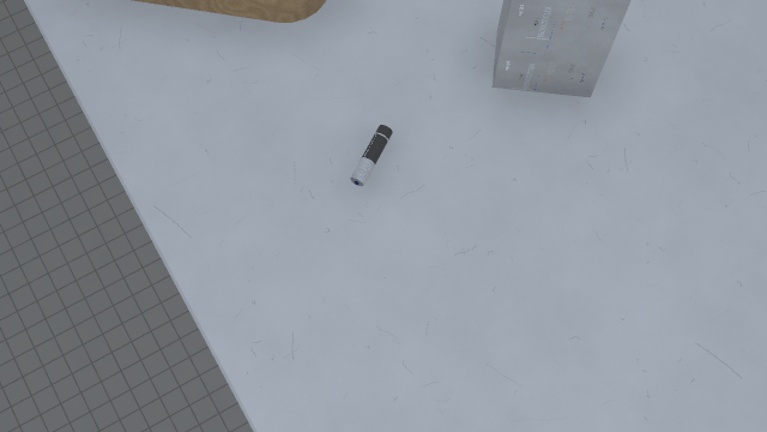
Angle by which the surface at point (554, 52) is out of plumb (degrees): 0
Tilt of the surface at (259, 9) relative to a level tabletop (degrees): 90
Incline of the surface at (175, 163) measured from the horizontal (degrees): 0
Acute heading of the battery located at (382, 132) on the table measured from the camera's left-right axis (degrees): 64
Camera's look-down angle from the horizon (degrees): 69
